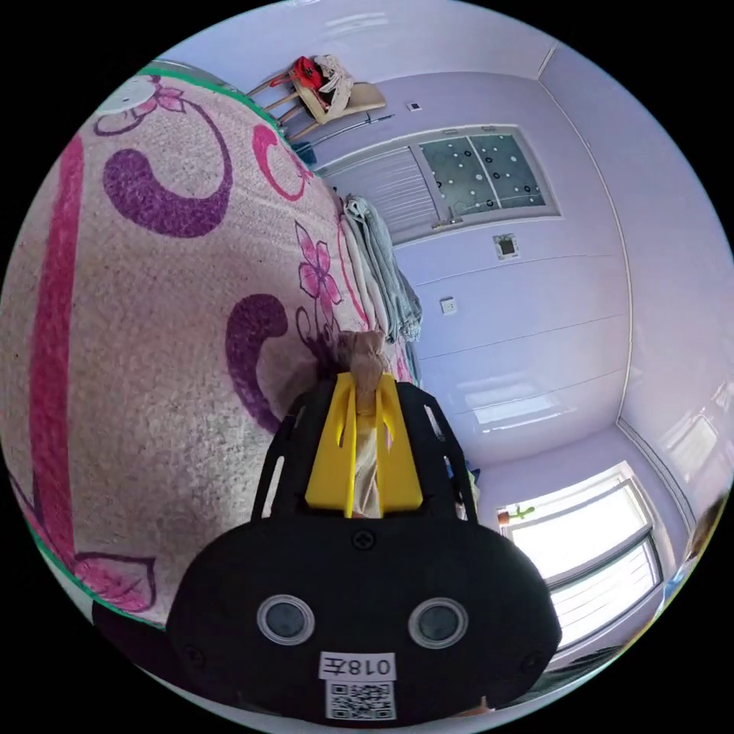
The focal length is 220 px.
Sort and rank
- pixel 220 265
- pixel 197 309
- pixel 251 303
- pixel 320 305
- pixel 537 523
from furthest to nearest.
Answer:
pixel 537 523 → pixel 320 305 → pixel 251 303 → pixel 220 265 → pixel 197 309

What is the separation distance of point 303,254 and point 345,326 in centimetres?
22.7

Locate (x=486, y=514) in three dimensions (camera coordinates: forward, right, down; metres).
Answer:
(2.263, 1.579, 1.889)

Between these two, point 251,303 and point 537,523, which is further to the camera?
point 537,523

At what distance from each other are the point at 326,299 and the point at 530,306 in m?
2.612

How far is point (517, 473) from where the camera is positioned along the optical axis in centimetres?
258.8

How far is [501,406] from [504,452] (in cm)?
86.0

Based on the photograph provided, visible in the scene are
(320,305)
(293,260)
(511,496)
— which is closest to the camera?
(293,260)

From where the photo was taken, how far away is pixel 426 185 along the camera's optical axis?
1802 mm

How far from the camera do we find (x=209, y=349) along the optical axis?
0.152m

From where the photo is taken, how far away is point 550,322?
2019 millimetres

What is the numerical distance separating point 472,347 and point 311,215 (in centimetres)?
238.8

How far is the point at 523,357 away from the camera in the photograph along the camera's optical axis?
2261 mm

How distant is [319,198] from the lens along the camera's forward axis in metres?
0.440

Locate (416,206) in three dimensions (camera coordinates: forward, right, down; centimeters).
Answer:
(192.9, 52.2, -184.2)

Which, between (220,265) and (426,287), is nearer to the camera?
(220,265)

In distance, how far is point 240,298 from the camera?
0.636 feet

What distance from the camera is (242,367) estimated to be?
0.187 meters

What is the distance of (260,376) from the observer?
209 millimetres

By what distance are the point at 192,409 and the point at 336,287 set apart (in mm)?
455

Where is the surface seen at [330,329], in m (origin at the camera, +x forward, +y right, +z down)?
(0.443, -0.081, -0.093)

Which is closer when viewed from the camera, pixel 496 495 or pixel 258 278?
pixel 258 278

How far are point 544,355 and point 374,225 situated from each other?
2726 millimetres
